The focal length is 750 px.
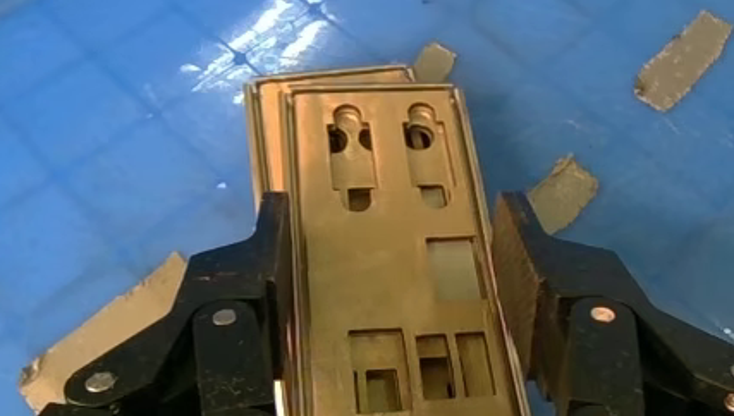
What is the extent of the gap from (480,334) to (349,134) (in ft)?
0.188

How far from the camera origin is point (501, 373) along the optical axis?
0.489 feet

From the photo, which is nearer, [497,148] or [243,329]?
[243,329]

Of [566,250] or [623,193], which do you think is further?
[623,193]

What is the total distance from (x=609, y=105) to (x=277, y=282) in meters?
0.123

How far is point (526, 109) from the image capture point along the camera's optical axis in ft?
0.684

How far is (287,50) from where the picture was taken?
0.714 feet

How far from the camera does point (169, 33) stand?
21.9 cm

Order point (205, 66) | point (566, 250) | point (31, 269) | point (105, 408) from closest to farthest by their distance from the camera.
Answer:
point (105, 408)
point (566, 250)
point (31, 269)
point (205, 66)

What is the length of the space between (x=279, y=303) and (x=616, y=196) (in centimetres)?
10.3

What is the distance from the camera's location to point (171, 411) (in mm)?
109

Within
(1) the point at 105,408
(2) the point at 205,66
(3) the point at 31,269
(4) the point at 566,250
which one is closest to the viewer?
(1) the point at 105,408

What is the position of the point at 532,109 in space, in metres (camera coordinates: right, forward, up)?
(0.045, 0.209, 0.027)

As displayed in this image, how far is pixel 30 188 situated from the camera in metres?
0.190

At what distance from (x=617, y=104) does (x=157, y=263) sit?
0.132 metres

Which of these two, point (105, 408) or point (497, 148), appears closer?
point (105, 408)

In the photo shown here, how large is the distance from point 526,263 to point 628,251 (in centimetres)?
5.8

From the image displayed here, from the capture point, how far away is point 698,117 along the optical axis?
0.685 feet

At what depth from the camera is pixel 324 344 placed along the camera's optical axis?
15.0 centimetres

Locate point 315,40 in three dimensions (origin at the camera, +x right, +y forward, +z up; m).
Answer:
(-0.015, 0.220, 0.050)

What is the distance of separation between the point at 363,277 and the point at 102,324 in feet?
0.207

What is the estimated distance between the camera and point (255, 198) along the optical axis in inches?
7.09

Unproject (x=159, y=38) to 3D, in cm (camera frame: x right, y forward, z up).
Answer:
(-6.2, 21.8, 5.0)
